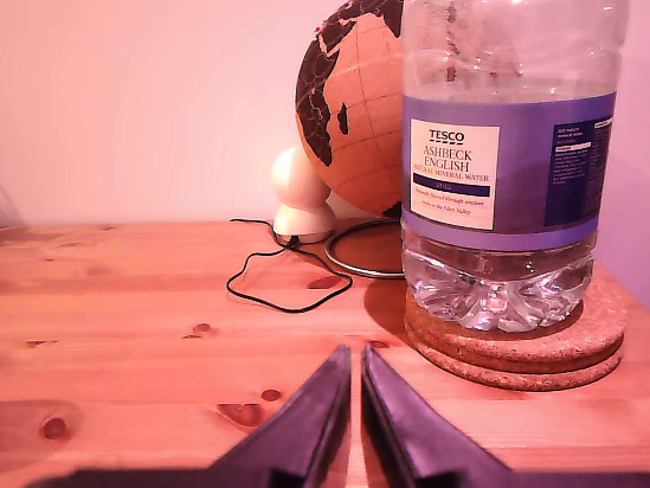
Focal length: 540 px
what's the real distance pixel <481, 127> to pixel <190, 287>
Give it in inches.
14.7 inches
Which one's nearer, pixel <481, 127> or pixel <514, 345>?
pixel <481, 127>
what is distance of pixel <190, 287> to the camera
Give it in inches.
23.4 inches
